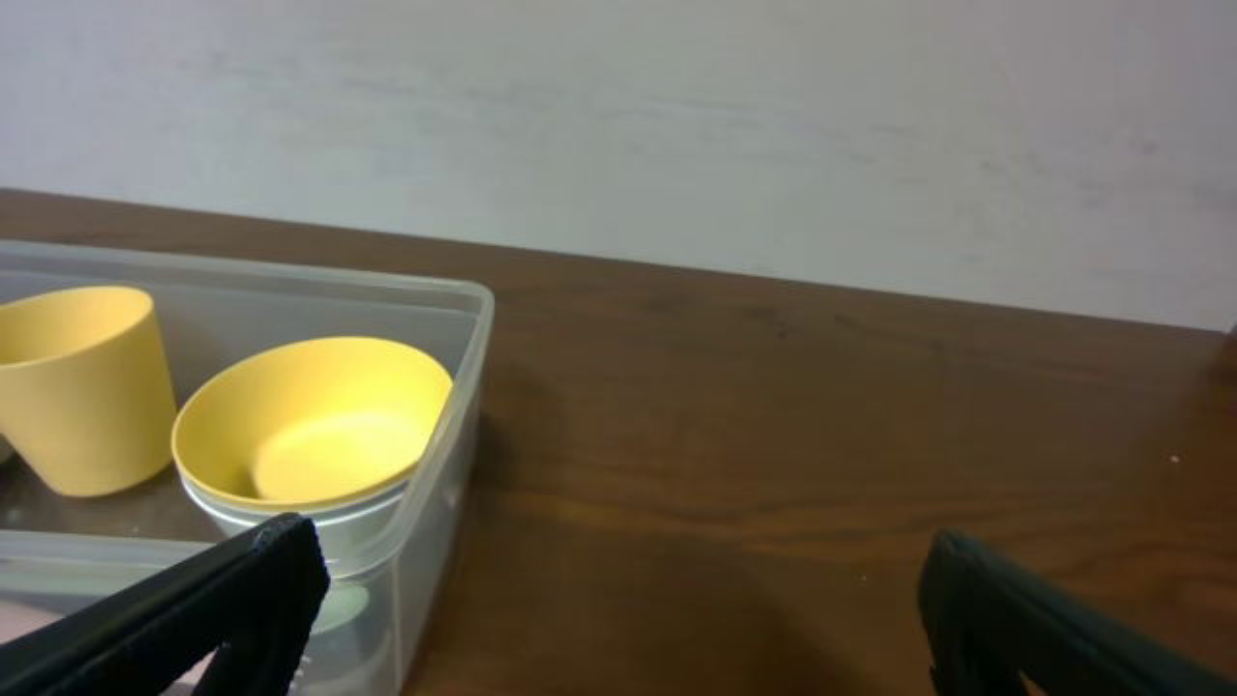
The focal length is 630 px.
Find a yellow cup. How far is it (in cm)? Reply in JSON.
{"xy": [80, 387], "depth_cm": 27.3}
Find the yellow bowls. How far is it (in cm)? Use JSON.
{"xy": [308, 435], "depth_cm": 33.2}
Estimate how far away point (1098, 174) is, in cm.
52.9
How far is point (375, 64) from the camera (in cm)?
53.8
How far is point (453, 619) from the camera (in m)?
0.27
